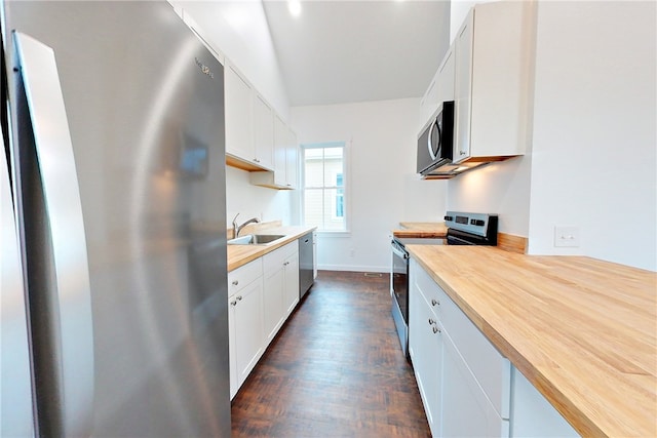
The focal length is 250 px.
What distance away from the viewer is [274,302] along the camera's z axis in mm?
2041

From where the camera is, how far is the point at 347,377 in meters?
1.67

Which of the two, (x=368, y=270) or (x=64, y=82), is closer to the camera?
(x=64, y=82)

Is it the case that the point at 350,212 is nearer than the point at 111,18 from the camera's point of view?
No

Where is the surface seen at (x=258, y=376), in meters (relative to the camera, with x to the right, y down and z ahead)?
(-0.48, 1.07, 1.68)

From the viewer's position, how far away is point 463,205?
222 centimetres

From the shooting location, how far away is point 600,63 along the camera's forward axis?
48.3 inches

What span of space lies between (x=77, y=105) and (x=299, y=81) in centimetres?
409

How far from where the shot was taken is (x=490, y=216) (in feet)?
5.37

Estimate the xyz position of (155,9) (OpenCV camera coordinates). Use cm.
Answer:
(-45, -54, 64)

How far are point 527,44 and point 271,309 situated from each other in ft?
7.66

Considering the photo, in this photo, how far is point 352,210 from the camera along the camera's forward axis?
4312 mm

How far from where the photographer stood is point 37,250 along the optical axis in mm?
423

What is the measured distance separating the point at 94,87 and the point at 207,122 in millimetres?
396

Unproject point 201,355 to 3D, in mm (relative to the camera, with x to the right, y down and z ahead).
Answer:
(-441, 475, 865)

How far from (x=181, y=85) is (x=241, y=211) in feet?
6.79

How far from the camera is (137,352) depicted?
0.61 m

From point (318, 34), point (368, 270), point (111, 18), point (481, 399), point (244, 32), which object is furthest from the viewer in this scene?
point (368, 270)

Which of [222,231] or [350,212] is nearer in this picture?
[222,231]

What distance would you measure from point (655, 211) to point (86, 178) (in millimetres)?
2221

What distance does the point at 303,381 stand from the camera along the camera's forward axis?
64.5 inches

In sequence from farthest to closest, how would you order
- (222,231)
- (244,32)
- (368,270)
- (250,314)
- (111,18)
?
(368,270)
(244,32)
(250,314)
(222,231)
(111,18)

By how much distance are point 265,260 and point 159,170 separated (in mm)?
1244
